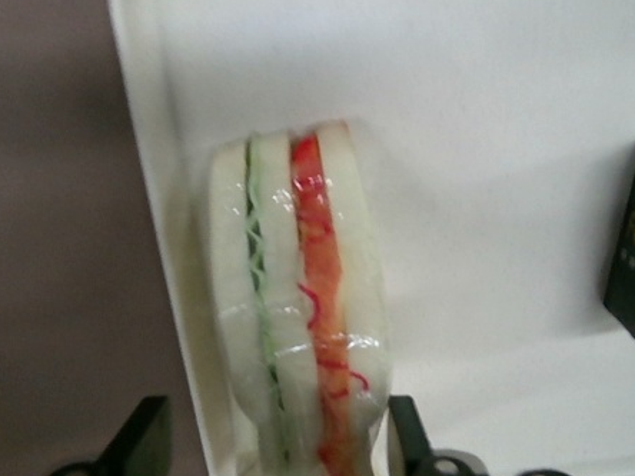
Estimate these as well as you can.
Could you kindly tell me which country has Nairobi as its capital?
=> Kenya.
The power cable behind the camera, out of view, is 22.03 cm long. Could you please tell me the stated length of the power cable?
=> 22.03 cm.
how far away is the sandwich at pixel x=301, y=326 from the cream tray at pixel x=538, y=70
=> 12.3 cm
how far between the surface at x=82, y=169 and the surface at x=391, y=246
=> 11.6 cm
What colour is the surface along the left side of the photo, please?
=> The surface on the left is brown.
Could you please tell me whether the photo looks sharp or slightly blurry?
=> The photo looks slightly blurry.
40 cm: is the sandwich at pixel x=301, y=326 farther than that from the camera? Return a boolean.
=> false
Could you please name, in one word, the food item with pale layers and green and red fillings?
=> Sandwich.
